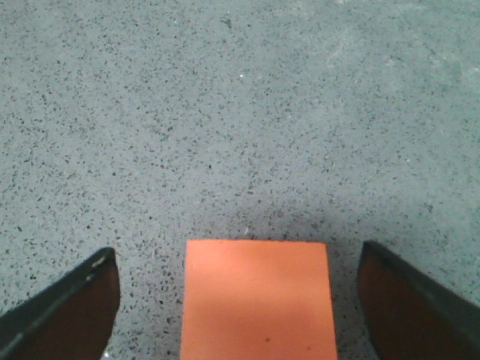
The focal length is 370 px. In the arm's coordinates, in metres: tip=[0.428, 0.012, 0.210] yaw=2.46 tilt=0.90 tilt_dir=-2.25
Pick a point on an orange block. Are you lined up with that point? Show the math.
Orange block: pixel (257, 304)
Where the gripper would land if it went straight down: (246, 297)
Gap right in the image ≈ 0.005 m
Gap up in the image ≈ -0.003 m
Image right, in the arm's axes = (cos(yaw), sin(yaw)) = (cos(2.46), sin(2.46)) = (-0.777, 0.630)
Image up, in the arm's axes = (-sin(yaw), cos(yaw)) = (-0.630, -0.777)
Move = gap right × image right + gap up × image up = 0.005 × (-0.777, 0.630) + (-0.003) × (-0.630, -0.777) = (-0.002, 0.005) m
Target = tip + move = (0.428, 0.012) + (-0.002, 0.005) = (0.426, 0.017) m
Length of the move = √((-0.002)² + 0.005²) = 0.005 m
Lined up (within 0.02 m)? 0.005 < 0.02, so yes
